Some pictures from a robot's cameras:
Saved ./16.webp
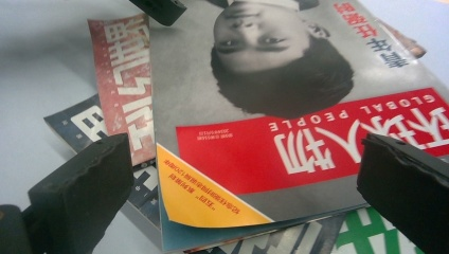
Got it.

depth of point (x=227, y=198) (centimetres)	11.2
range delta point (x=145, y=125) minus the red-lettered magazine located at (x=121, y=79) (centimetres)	-2.6
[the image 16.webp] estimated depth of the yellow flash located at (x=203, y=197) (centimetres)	11.2
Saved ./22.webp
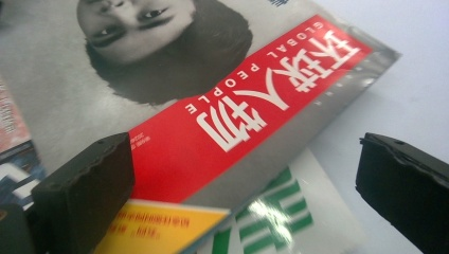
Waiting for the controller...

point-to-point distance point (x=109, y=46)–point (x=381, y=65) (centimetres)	17.5
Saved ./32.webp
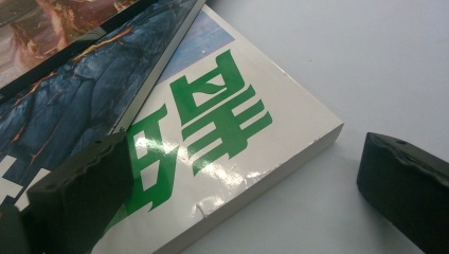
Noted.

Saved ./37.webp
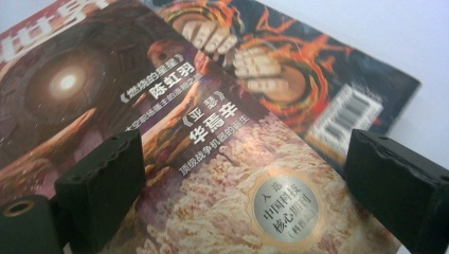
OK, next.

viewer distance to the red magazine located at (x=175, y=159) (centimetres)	9.4
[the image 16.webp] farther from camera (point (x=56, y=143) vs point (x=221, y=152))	point (x=56, y=143)
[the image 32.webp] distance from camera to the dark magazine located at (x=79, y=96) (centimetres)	11.6
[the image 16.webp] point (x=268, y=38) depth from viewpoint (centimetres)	19.7
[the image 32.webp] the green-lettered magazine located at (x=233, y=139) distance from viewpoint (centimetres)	9.6
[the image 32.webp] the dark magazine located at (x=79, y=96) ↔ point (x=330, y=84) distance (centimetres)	13.0
